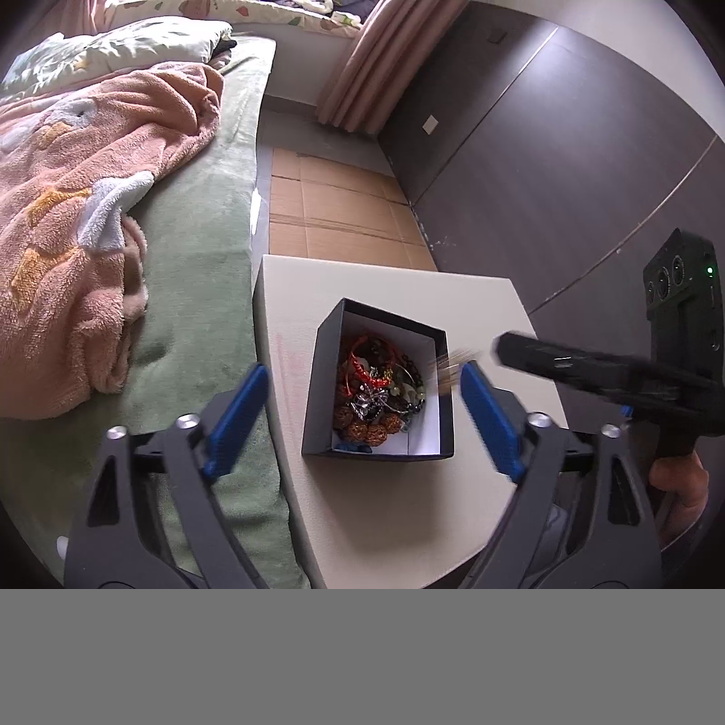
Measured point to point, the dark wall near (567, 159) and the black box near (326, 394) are 37.4 in apart.
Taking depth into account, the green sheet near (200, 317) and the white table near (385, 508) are 9.1 in apart.
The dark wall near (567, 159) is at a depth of 25.1 in.
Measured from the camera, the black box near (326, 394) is 7.0 in away.
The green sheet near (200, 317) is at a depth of 8.3 in.
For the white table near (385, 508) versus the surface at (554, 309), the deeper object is the surface at (554, 309).
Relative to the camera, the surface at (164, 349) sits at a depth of 7.1 in.
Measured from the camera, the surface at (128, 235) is 6.8 in away.
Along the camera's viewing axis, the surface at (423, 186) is 49.9 in out.
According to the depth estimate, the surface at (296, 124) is 53.2 in from the camera.
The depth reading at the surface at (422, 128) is 50.2 in.
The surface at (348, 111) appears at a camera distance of 53.7 in.
